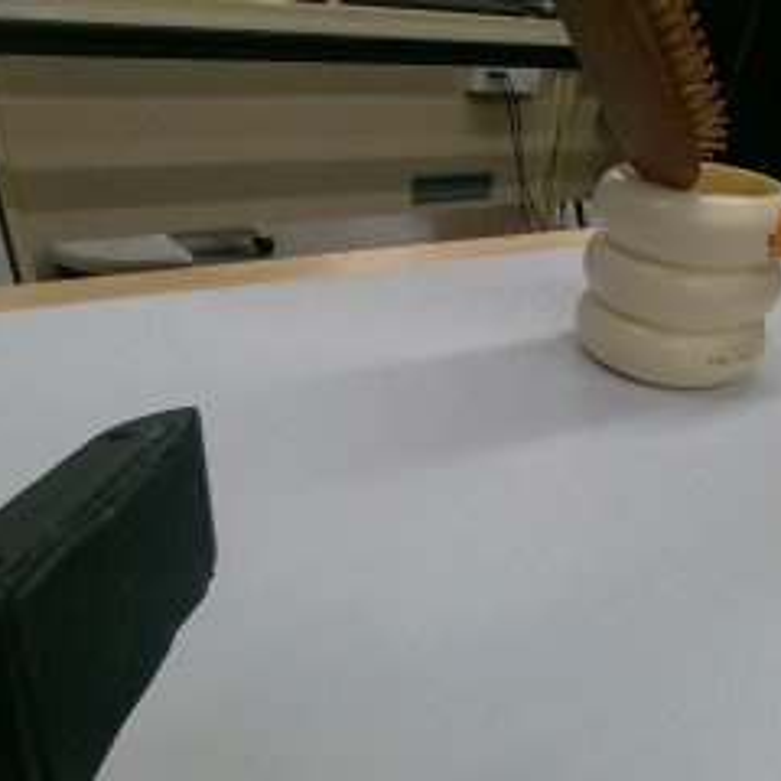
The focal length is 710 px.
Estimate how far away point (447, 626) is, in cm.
21.6
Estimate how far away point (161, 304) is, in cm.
40.8
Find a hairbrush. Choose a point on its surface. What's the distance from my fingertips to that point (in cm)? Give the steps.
Where the fingertips would meet: at (531, 431), depth ≈ 11.2 cm
Hairbrush: at (636, 37), depth ≈ 27.6 cm
Ahead = object depth - fingertip depth = 27.6 - 11.2 = 16.4 cm
Right of the fingertips ≈ 5.7 cm
Down from the fingertips ≈ -14.5 cm
Straight-line distance = sqrt(ahead^2 + right^2 + down^2) = sqrt(16.4^2 + 5.7^2 + (-14.5)^2) = 22.6 cm
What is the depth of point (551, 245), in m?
0.623
